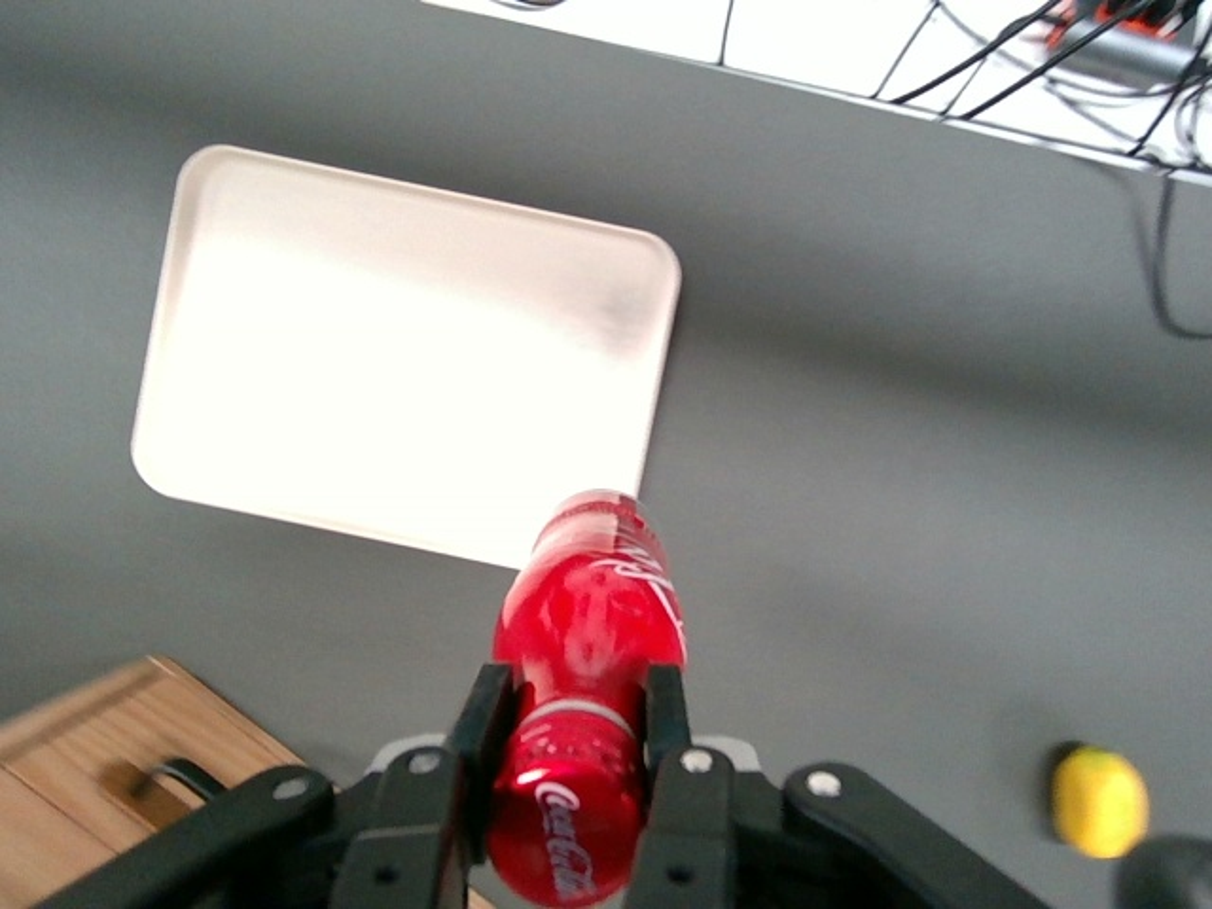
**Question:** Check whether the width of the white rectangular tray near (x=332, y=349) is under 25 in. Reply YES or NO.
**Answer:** YES

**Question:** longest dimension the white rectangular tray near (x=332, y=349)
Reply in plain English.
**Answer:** around 15.1 in

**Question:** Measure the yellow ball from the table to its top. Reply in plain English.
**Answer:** It's 1.8 in tall.

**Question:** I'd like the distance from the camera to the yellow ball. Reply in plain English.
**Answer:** Its depth is about 20.7 in.

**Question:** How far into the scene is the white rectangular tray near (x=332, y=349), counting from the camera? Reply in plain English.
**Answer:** Approximately 21.6 in.

